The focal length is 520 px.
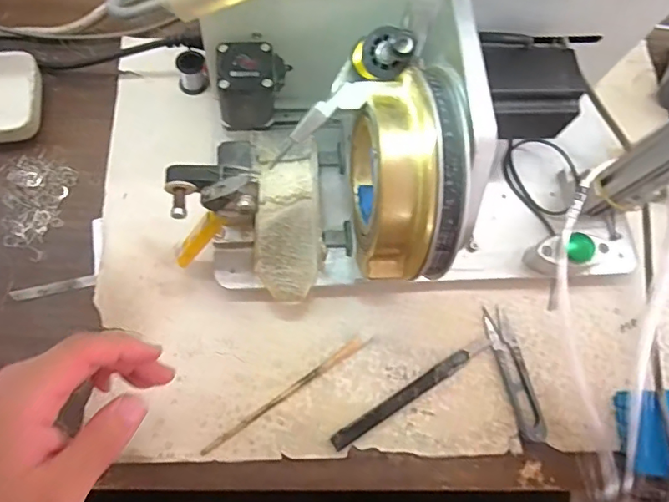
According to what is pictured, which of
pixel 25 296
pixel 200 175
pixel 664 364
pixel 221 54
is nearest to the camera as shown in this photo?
pixel 200 175

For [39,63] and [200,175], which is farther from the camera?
[39,63]

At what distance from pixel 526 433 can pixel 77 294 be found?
37.4 cm

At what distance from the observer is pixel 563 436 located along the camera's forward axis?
432 mm

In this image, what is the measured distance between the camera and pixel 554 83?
37.5cm

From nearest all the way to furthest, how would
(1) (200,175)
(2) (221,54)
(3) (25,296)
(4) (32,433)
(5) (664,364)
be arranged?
(4) (32,433), (1) (200,175), (2) (221,54), (3) (25,296), (5) (664,364)

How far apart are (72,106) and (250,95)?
0.21 meters

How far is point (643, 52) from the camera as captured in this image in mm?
546

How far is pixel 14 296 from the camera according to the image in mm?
411

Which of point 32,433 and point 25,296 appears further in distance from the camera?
point 25,296

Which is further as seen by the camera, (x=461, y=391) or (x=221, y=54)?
(x=461, y=391)

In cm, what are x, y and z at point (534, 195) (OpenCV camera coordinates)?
(17.1, -5.0, 46.7)

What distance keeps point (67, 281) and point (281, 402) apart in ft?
0.67

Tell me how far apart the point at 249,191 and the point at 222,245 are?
4.57 inches

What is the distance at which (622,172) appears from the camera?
0.41 meters

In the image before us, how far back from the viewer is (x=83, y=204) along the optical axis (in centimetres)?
44.1

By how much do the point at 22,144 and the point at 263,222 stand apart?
0.24 m

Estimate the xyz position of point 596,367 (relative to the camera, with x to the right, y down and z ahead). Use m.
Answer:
(0.210, 0.093, 0.453)

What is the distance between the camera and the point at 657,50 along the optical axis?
1.797ft

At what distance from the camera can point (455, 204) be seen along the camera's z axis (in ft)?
0.86

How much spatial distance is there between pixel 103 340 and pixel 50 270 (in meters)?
0.19

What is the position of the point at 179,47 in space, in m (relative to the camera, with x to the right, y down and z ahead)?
(-0.144, -0.190, 0.459)

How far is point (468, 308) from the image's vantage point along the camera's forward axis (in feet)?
1.47
